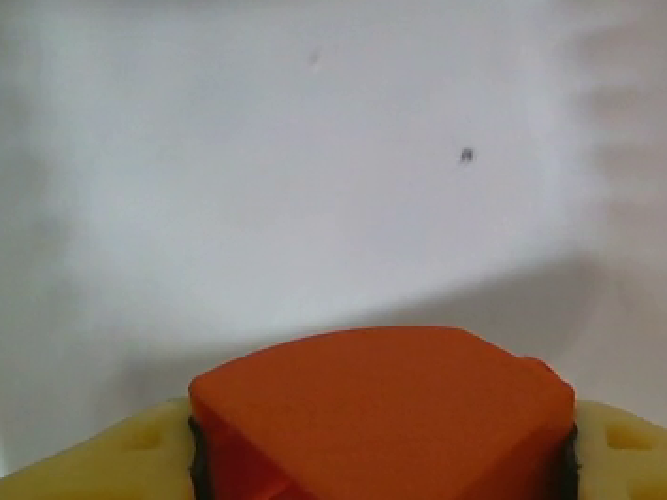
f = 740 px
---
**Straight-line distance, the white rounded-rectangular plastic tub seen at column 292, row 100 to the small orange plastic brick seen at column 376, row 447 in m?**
The estimated distance from the small orange plastic brick seen at column 376, row 447 to the white rounded-rectangular plastic tub seen at column 292, row 100 is 0.127 meters.

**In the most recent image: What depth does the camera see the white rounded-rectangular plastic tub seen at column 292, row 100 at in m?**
The white rounded-rectangular plastic tub seen at column 292, row 100 has a depth from the camera of 0.188 meters.

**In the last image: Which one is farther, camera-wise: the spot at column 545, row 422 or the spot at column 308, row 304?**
Ranking the spot at column 545, row 422 and the spot at column 308, row 304 by depth, the farther comes out as the spot at column 308, row 304.

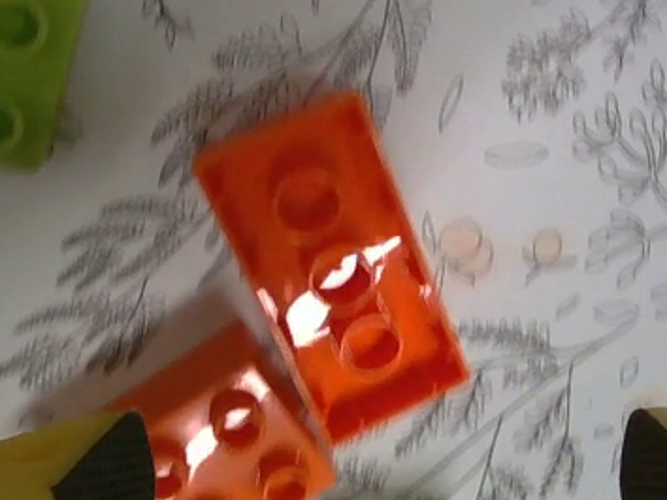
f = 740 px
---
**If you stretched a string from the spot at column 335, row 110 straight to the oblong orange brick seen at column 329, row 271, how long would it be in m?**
In the real scene, the spot at column 335, row 110 and the oblong orange brick seen at column 329, row 271 are separated by 0.030 meters, point to point.

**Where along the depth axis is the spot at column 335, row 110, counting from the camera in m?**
Seen from the camera, the spot at column 335, row 110 lies at a depth of 0.125 meters.

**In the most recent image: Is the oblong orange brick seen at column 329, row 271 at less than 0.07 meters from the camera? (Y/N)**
N.

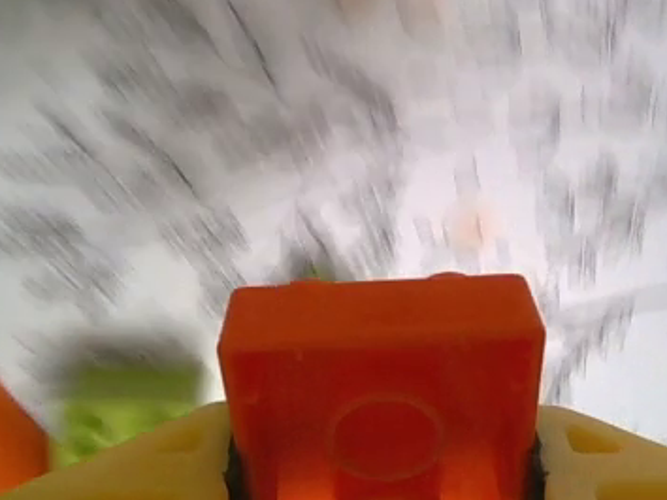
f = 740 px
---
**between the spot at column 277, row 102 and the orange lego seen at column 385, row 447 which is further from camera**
Depth comparison of the spot at column 277, row 102 and the orange lego seen at column 385, row 447: the farther is the spot at column 277, row 102.

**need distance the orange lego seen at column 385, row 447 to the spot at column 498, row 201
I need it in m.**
A straight line from the orange lego seen at column 385, row 447 to the spot at column 498, row 201 would be 0.111 meters long.

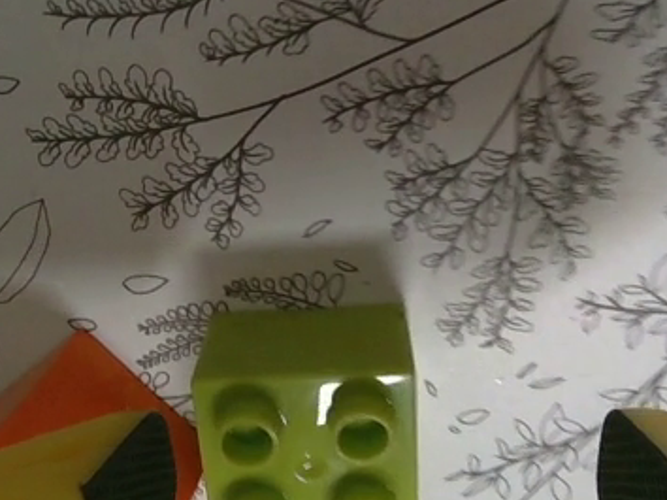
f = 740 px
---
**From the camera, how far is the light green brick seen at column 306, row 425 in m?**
From where the picture was taken, the light green brick seen at column 306, row 425 is about 0.108 meters away.

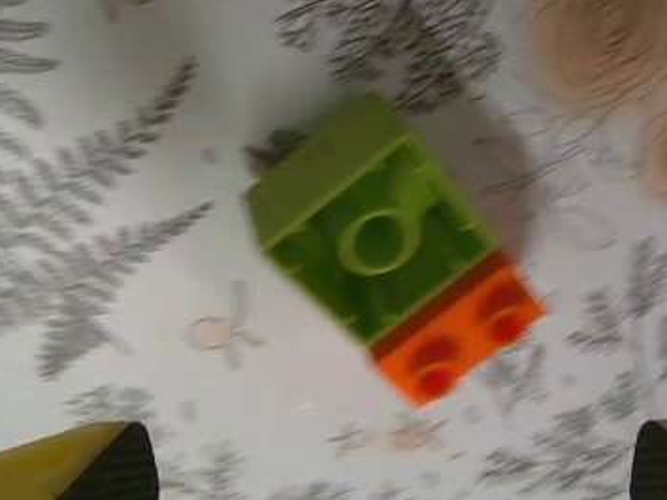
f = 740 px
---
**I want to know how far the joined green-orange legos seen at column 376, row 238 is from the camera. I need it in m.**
The distance between the lens and the joined green-orange legos seen at column 376, row 238 is 0.132 meters.

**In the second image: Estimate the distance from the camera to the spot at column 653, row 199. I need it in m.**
The camera's distance to the spot at column 653, row 199 comes out to 0.159 meters.

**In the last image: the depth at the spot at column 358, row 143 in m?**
From the lens, the spot at column 358, row 143 is about 0.122 meters away.

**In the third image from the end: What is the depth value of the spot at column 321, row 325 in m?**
The camera is separated from the spot at column 321, row 325 by 0.075 meters.

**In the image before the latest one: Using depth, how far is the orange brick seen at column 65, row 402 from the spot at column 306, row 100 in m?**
The estimated distance from the spot at column 306, row 100 to the orange brick seen at column 65, row 402 is 0.058 meters.

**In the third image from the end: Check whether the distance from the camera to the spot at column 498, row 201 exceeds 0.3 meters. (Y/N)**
N.

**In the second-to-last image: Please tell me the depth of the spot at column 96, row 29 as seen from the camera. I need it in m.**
By my estimate, the spot at column 96, row 29 is 0.103 meters from the camera.

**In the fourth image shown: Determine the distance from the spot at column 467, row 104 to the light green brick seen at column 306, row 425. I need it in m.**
In the real scene, the spot at column 467, row 104 and the light green brick seen at column 306, row 425 are separated by 0.052 meters, point to point.

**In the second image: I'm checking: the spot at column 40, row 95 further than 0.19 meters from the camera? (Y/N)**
N.

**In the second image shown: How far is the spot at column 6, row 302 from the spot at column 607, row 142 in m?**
Measured in 3D, the distance from the spot at column 6, row 302 to the spot at column 607, row 142 is 0.124 meters.

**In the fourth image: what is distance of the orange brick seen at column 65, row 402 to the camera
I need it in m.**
The orange brick seen at column 65, row 402 is at a depth of 0.116 meters.

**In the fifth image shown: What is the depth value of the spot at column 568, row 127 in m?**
The distance between the lens and the spot at column 568, row 127 is 0.151 meters.

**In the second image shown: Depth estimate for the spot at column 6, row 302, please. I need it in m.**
From the lens, the spot at column 6, row 302 is about 0.140 meters away.

